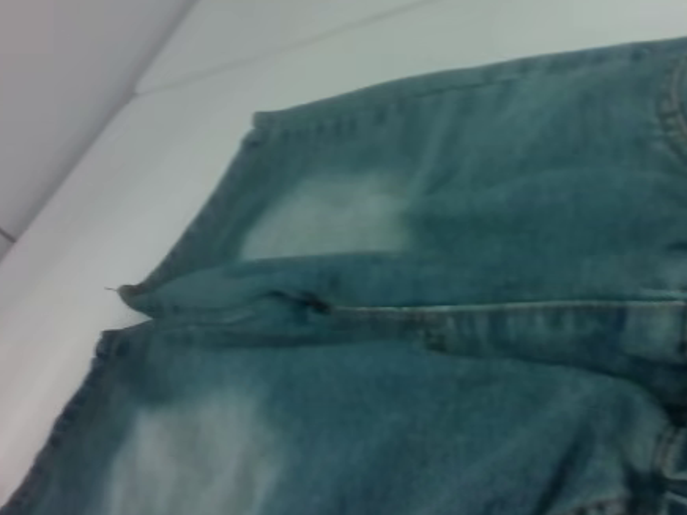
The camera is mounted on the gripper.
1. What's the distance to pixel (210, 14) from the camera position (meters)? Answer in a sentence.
The camera is separated from pixel (210, 14) by 1.025 meters.
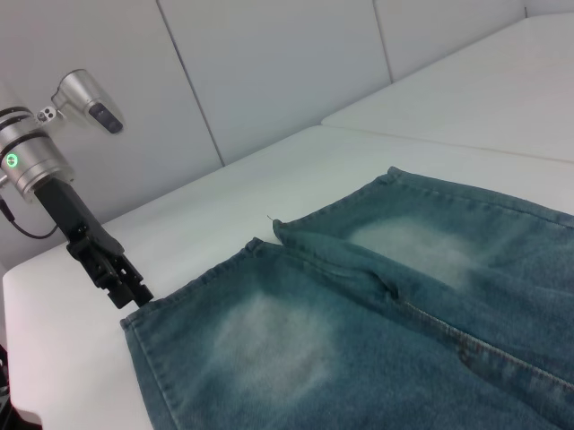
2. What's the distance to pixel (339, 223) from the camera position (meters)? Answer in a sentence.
The camera is separated from pixel (339, 223) by 0.611 meters.
